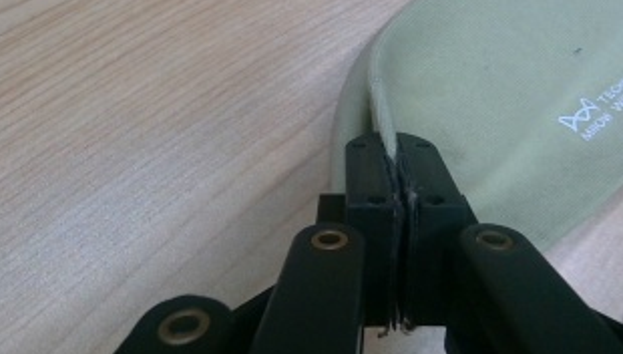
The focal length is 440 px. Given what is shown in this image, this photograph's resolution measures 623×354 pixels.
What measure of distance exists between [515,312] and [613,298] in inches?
3.23

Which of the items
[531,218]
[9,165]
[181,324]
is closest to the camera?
[181,324]

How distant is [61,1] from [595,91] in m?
0.163

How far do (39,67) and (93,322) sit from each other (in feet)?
0.251

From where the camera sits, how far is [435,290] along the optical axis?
0.080 m

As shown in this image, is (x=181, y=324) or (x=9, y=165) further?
(x=9, y=165)

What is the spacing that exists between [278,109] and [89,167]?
5.5 cm

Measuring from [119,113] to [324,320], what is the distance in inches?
3.91

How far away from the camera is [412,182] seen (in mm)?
85

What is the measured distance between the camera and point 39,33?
13.8 cm

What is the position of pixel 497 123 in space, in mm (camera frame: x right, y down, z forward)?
(49, -14, 111)

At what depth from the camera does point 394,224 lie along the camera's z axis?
0.260 ft

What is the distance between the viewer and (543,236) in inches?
3.95

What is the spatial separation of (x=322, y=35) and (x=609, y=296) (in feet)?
0.370

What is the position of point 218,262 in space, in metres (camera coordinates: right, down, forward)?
(-0.024, 0.022, 0.119)

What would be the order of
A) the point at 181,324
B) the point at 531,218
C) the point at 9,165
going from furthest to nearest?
the point at 9,165, the point at 531,218, the point at 181,324

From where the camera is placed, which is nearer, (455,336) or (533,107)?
(455,336)

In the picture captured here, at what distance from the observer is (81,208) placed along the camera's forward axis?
12.3 centimetres

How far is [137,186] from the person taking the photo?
12.4 cm

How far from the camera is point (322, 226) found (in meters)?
0.078

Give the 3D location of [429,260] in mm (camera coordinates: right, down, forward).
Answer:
(22, 15, 79)

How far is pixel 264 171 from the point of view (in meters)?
0.125
